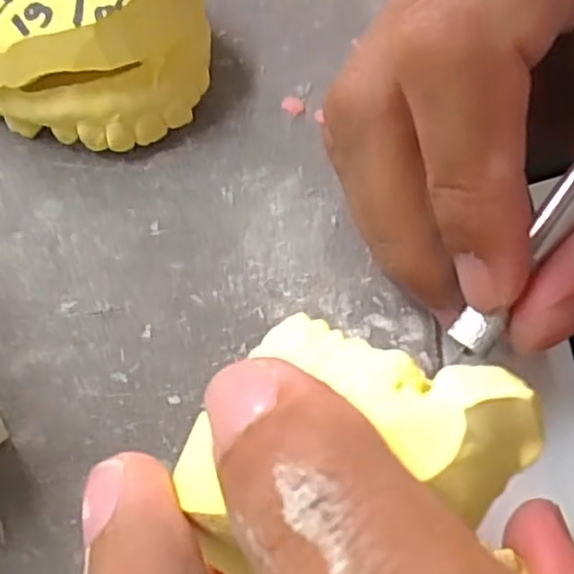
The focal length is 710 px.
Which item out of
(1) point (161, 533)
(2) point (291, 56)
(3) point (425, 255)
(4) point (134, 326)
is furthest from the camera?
(2) point (291, 56)

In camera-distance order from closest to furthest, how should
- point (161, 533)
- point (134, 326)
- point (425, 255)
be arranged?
1. point (161, 533)
2. point (425, 255)
3. point (134, 326)

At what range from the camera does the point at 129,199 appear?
16.9 cm

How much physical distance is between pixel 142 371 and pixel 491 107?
87 millimetres

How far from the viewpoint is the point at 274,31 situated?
0.203 m

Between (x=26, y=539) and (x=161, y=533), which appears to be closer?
(x=161, y=533)

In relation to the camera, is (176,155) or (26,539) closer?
(26,539)

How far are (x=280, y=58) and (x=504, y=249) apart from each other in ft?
0.364

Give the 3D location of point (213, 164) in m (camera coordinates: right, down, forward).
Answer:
(-0.018, -0.031, 0.176)

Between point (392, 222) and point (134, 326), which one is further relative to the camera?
point (134, 326)

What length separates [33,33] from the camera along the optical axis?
0.154 m

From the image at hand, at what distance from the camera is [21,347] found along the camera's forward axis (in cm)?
15.0

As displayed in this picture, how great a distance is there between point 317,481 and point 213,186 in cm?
12.0

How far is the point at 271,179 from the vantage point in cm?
17.3

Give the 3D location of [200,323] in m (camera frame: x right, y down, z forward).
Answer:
(-0.018, 0.007, 0.153)

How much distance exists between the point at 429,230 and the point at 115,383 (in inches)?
2.76

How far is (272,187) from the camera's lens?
17.2cm

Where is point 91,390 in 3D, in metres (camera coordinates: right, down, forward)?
(-0.039, 0.020, 0.145)

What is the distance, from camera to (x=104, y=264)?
160 mm

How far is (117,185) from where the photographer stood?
17.1 cm

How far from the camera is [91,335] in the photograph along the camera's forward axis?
0.151 metres

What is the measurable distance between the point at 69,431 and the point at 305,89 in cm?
10.6

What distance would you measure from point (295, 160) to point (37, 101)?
6.3cm
